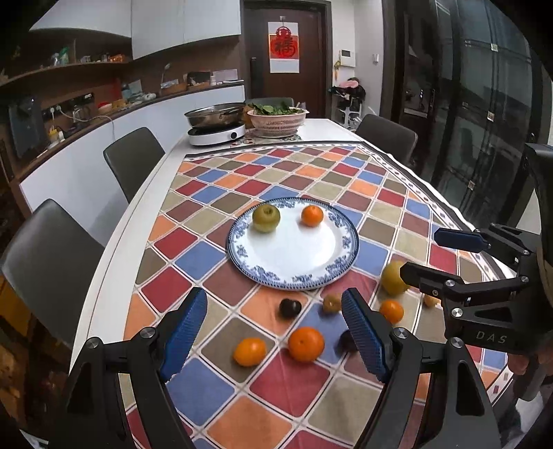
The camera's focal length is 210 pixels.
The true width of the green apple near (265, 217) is two inches.
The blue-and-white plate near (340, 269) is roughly eight inches across.
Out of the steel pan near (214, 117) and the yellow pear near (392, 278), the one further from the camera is the steel pan.
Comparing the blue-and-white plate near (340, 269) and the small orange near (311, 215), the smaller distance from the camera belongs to the blue-and-white plate.
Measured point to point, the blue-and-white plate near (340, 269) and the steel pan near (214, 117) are twenty-eight inches apart.
